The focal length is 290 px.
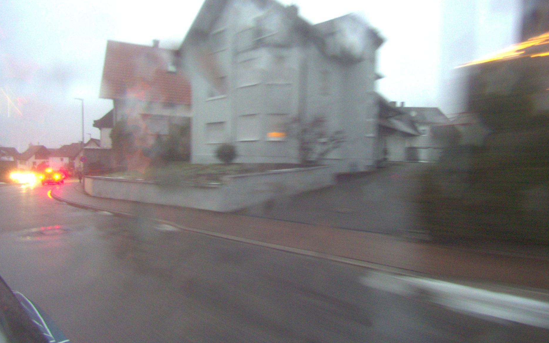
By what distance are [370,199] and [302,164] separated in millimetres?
3576

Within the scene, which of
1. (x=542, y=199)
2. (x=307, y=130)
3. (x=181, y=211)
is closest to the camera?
(x=542, y=199)

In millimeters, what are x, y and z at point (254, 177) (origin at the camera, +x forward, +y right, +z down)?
(10259, -708, 197)

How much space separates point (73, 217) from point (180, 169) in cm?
445

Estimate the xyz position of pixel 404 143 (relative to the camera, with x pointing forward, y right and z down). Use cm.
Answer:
(2731, 1202, -258)

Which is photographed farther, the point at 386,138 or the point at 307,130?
the point at 386,138

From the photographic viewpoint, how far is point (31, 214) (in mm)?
10096

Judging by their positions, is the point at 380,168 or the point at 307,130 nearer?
the point at 307,130

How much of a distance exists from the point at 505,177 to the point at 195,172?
9.66 m

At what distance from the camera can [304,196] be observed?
1061 cm

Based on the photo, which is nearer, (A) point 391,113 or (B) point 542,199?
(B) point 542,199

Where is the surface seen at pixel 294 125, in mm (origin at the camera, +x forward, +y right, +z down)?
(13855, 953, -2097)

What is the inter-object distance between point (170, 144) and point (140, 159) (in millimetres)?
2751

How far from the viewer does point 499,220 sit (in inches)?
181

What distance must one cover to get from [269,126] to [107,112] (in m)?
33.8

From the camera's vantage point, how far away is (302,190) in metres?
11.7

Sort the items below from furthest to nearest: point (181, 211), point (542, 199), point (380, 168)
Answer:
point (380, 168) > point (181, 211) > point (542, 199)

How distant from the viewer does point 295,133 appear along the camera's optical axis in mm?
13520

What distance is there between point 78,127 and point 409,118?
41099mm

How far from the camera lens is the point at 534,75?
4749 mm

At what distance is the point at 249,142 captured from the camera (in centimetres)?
1455

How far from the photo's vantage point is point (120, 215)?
9.86 metres

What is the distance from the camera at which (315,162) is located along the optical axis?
44.5ft
